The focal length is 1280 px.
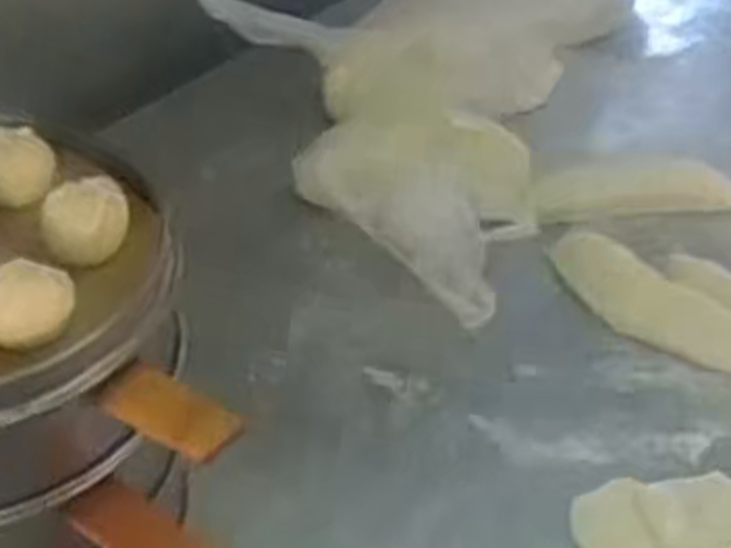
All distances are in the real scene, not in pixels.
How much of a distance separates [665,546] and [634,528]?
0.019 m

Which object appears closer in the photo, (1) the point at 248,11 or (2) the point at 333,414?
(2) the point at 333,414

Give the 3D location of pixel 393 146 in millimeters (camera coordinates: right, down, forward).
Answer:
(19, -91, 914)

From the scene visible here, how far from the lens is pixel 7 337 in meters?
0.547

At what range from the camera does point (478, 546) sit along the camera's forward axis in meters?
0.729

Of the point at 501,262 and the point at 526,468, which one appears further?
the point at 501,262

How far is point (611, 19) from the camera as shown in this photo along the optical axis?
44.99 inches

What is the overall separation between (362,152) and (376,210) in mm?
53

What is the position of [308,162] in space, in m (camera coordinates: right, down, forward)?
(-0.041, -0.079, 0.909)

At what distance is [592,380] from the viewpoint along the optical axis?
81.2cm

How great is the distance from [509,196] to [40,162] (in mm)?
391

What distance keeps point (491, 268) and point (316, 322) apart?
0.126m

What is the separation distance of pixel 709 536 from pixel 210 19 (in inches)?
21.39

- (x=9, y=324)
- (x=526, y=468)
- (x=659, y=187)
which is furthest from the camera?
(x=659, y=187)

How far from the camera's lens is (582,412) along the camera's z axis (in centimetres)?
79.7

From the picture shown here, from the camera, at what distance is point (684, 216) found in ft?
3.104

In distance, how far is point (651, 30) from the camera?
47.31 inches

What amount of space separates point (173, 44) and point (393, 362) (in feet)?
1.176

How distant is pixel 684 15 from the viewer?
1235 millimetres

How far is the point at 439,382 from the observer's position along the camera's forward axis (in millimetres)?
810

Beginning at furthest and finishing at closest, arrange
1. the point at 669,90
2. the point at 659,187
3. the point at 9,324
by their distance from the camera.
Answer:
1. the point at 669,90
2. the point at 659,187
3. the point at 9,324

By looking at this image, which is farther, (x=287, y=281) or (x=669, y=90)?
(x=669, y=90)

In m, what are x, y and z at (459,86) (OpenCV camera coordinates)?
(0.079, -0.159, 1.095)
